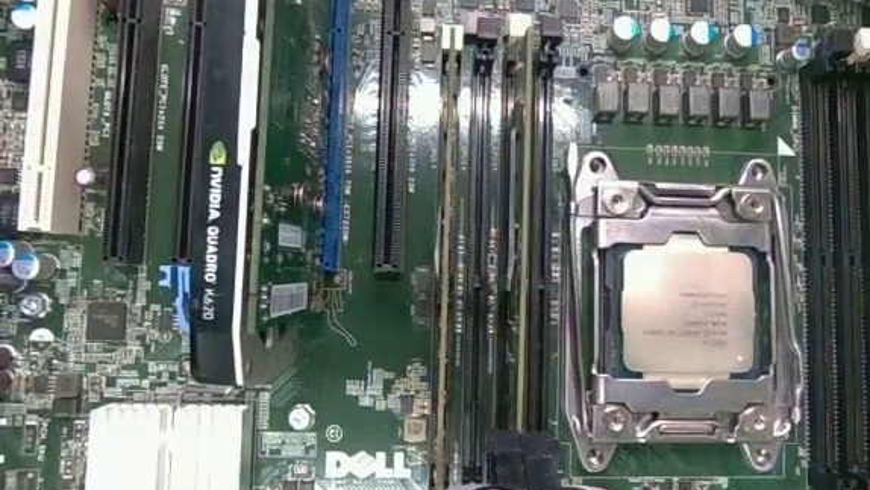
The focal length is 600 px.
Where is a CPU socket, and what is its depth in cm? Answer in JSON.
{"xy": [682, 311], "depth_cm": 19.0}
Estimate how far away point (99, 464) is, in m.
0.171
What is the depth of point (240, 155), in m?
0.123
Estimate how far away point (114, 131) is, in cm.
18.3
